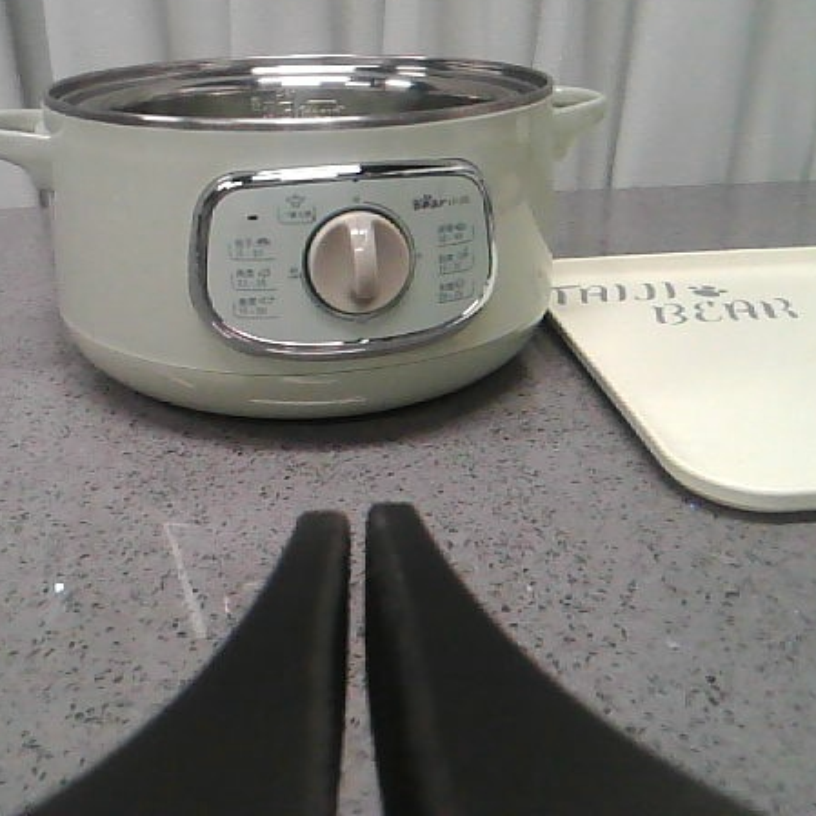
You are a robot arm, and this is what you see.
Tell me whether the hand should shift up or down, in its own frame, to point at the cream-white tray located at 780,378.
down

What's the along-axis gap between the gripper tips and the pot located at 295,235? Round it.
22 cm

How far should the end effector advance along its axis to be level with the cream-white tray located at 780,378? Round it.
28 cm

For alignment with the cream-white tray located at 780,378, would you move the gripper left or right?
right

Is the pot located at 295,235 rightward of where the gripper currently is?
nope

